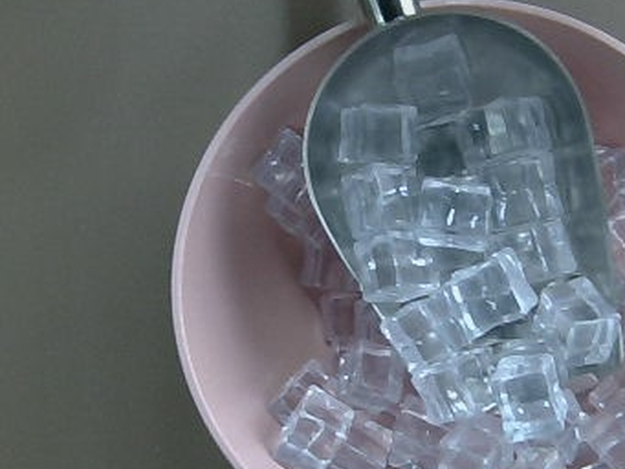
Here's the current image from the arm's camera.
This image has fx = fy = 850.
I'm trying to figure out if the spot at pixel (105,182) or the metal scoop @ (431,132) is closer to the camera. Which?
the metal scoop @ (431,132)

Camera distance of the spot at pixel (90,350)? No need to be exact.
40 cm

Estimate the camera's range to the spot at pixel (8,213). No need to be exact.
42 cm

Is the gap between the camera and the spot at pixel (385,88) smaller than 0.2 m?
no

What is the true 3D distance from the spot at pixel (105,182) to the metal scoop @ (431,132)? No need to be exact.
18 cm

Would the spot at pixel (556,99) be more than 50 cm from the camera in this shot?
no

